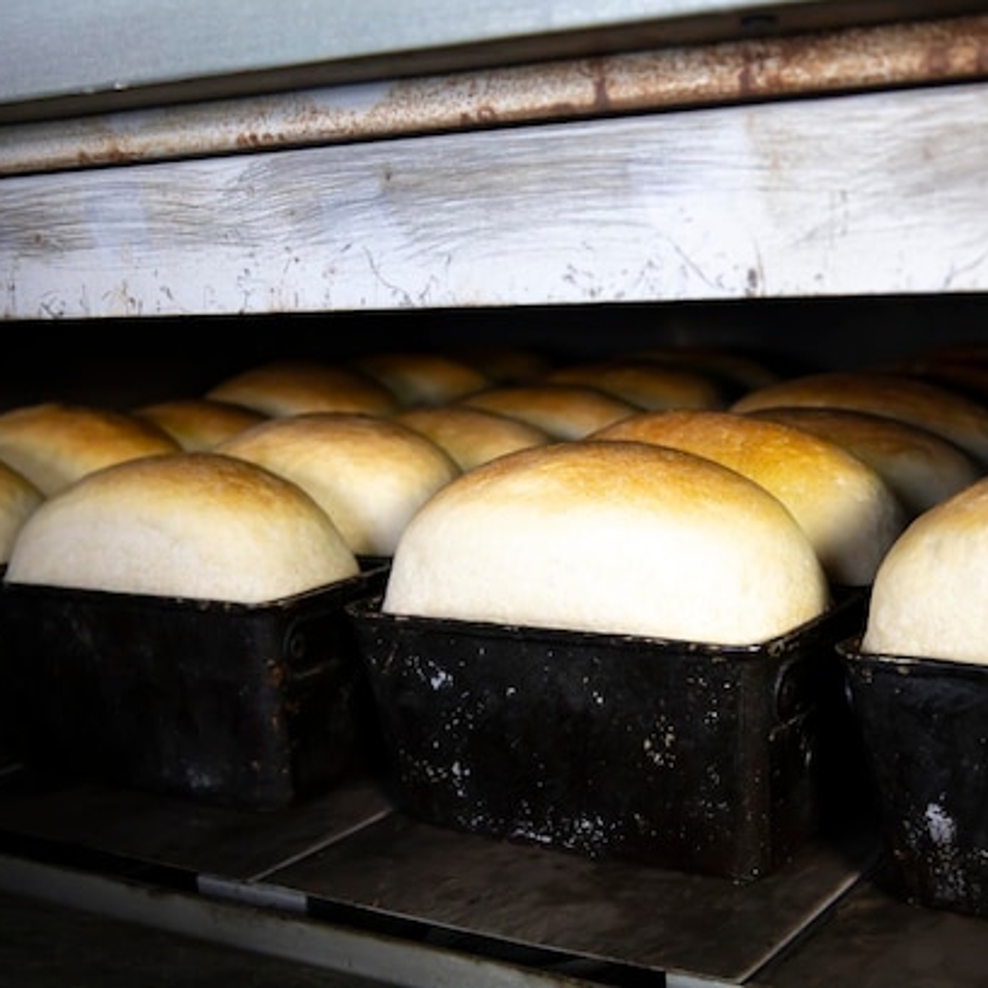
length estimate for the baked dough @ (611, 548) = 204 millimeters
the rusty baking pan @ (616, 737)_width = 105 millimeters
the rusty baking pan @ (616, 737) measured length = 236 millimeters
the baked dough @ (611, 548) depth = 1107 millimeters
